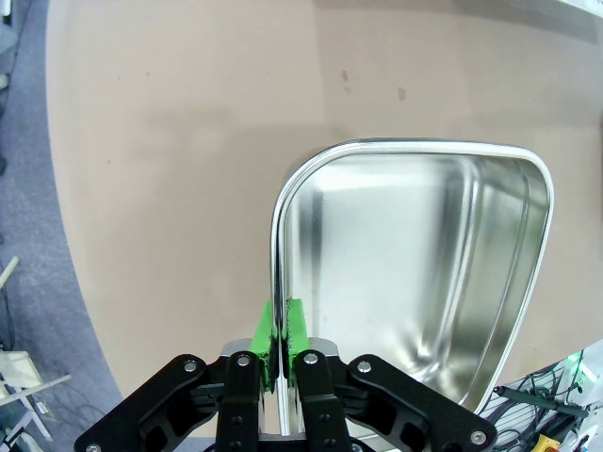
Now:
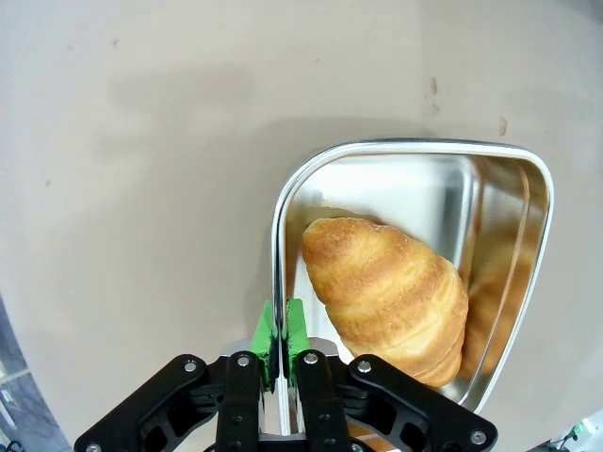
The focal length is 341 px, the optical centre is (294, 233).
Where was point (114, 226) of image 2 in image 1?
[155, 184]
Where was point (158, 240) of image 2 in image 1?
[183, 190]
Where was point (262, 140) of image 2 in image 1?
[241, 123]
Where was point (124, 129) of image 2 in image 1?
[159, 124]
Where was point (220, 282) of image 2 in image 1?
[224, 214]
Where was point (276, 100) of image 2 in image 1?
[247, 98]
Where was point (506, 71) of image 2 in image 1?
[399, 56]
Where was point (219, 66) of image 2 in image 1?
[212, 82]
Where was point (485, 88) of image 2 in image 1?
[383, 71]
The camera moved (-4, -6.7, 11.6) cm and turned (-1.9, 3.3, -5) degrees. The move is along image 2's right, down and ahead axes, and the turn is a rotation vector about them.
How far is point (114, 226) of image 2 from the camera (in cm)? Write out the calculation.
Match in image 1: (155, 184)
Lens distortion: too large to triangulate
Depth ≈ 19.0 cm
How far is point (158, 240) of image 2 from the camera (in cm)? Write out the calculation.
Match in image 1: (183, 190)
Lens distortion: too large to triangulate
Depth ≈ 19.5 cm
